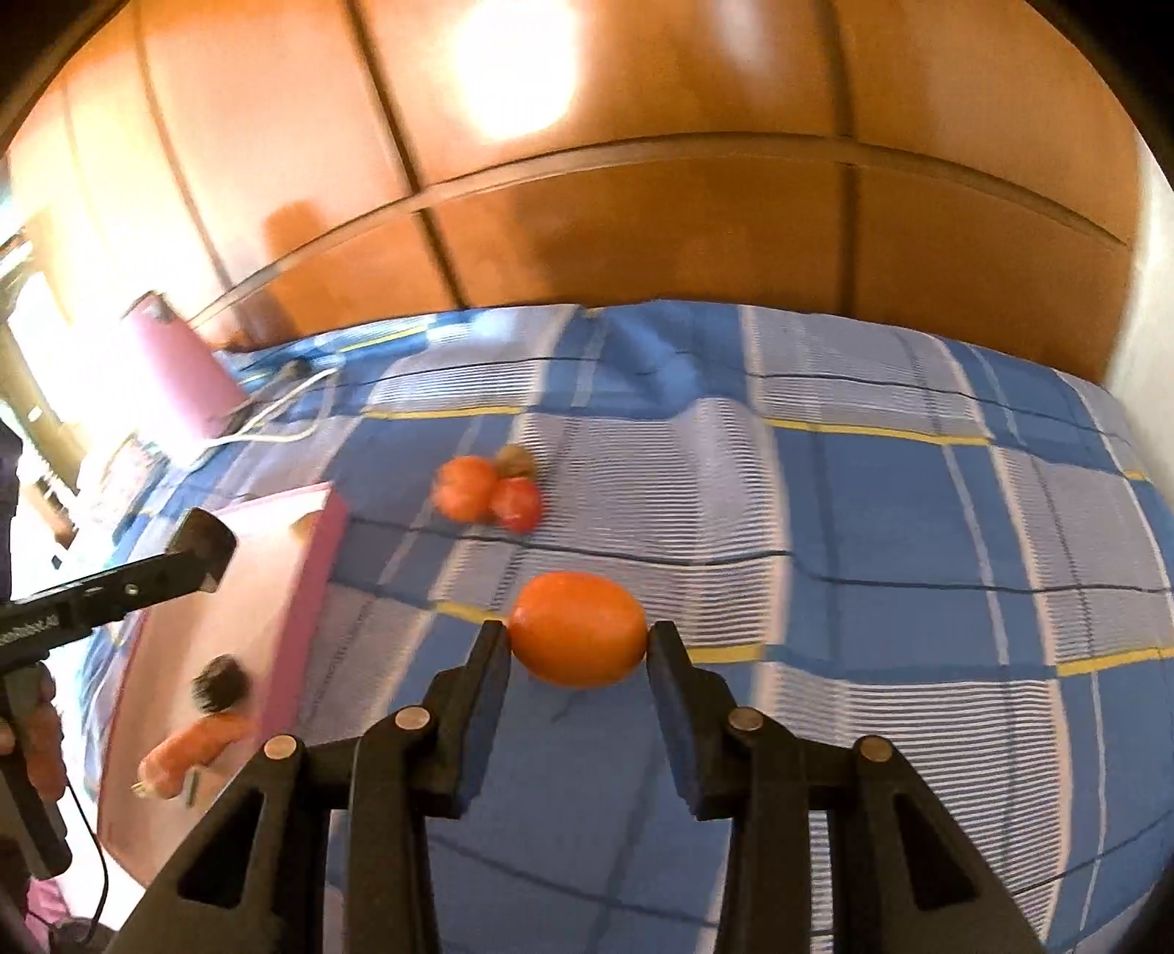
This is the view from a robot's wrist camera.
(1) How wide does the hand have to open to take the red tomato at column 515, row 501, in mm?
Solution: About 27 mm.
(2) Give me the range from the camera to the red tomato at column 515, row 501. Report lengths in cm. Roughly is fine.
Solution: It's 23 cm away.
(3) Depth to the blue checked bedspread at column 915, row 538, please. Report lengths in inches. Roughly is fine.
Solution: Close to 7 in.
